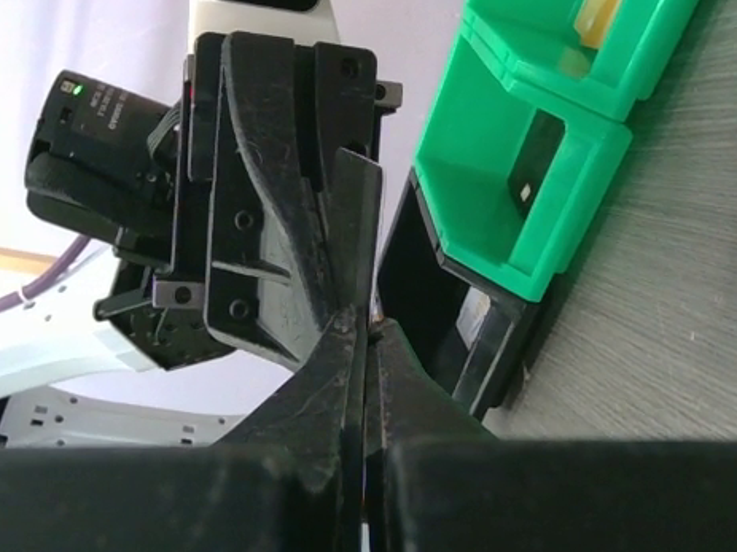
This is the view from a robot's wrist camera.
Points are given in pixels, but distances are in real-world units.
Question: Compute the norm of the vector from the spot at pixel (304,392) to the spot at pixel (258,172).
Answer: Roughly 4.6 in.

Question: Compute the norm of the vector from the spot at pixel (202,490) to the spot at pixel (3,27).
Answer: Roughly 32.9 in.

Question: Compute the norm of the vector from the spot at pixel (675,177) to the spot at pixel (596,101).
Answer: Roughly 2.3 in.

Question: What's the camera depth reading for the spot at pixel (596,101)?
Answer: Roughly 14.3 in.

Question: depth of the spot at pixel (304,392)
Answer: Roughly 3.9 in.

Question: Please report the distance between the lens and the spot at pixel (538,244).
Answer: Roughly 16.1 in.

